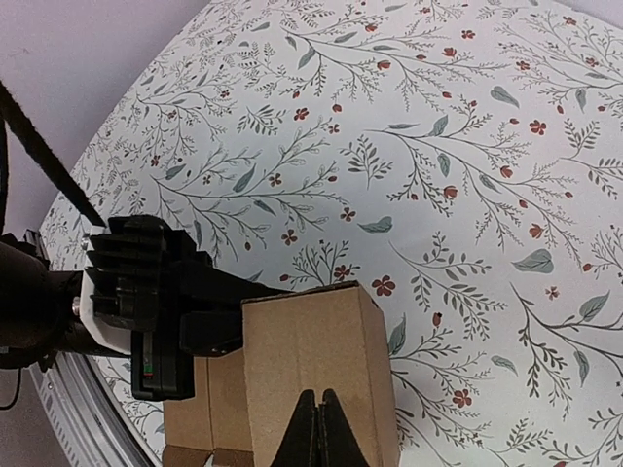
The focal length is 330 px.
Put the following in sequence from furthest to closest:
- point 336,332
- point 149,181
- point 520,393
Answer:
point 149,181 > point 520,393 > point 336,332

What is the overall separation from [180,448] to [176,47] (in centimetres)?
59.8

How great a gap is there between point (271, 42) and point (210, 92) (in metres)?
0.11

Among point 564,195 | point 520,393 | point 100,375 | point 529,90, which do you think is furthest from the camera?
point 100,375

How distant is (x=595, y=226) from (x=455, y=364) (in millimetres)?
160

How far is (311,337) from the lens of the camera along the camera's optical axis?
142mm

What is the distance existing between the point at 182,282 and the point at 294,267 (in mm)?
130

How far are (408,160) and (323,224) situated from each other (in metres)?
0.09

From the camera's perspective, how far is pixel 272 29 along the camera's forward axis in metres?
0.41

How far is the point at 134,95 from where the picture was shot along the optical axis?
490mm

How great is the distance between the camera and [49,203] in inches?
20.80

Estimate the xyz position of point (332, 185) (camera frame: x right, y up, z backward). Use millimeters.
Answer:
(17, 41, -293)

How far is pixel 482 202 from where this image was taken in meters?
0.24

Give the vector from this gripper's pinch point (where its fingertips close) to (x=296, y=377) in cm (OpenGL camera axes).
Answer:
(-0.8, -1.2, -4.4)

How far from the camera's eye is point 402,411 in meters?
0.21

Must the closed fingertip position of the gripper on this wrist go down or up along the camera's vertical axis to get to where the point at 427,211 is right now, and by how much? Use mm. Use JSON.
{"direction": "up", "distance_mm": 69}

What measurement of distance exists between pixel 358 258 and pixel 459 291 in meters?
0.08

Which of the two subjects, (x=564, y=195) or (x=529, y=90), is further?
(x=529, y=90)

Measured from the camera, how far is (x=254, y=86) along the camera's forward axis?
37.8 centimetres

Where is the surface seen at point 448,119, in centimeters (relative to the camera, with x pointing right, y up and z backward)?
(12.4, 10.3, -27.5)

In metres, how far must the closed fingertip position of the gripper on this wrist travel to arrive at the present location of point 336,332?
0.05

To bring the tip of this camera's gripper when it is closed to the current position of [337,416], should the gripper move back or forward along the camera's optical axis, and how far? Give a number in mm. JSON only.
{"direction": "back", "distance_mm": 19}

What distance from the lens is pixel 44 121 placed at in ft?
1.46

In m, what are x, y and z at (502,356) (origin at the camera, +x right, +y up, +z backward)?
(0.136, -0.090, -0.200)

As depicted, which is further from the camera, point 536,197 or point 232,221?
point 232,221

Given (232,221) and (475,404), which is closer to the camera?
(475,404)

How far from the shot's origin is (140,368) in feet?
0.47
